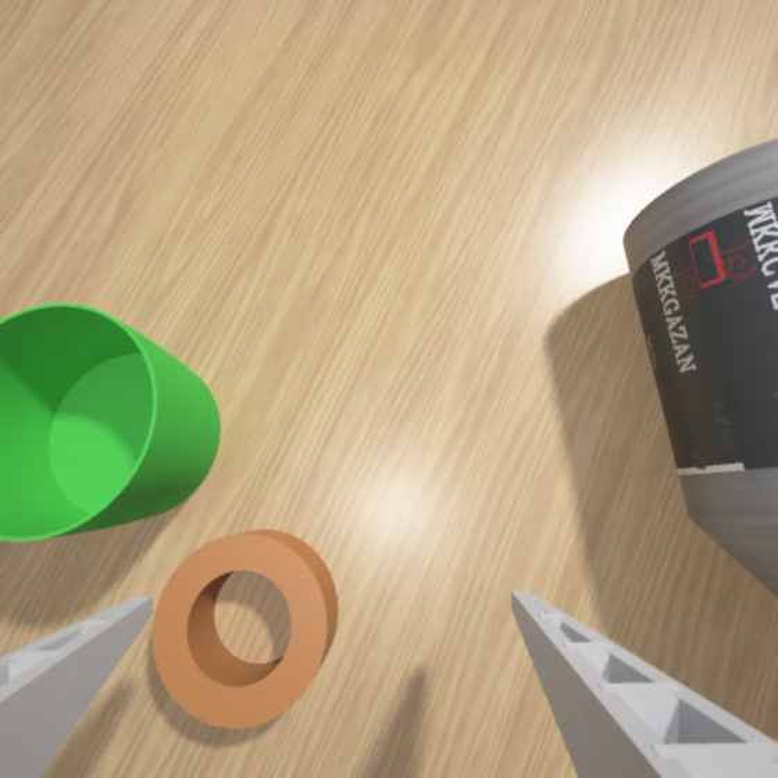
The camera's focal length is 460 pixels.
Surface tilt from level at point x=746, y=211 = 34 degrees
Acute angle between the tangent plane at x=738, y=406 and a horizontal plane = 57 degrees
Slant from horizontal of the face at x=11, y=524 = 88 degrees
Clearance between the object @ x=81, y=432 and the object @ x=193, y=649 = 0.019 m
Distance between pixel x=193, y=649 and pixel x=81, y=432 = 0.086 m
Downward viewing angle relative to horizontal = 77 degrees
